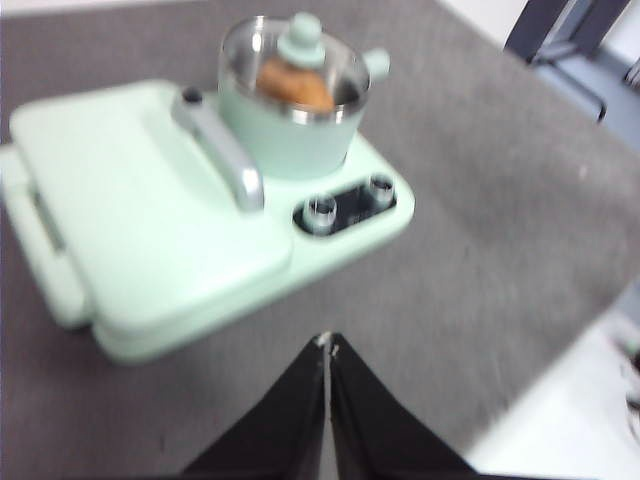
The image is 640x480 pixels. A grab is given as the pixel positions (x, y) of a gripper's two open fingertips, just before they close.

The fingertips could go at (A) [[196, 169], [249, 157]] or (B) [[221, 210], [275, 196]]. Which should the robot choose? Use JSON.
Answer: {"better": "A", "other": "off_balance"}

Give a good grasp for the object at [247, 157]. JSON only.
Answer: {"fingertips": [[201, 183], [258, 161]]}

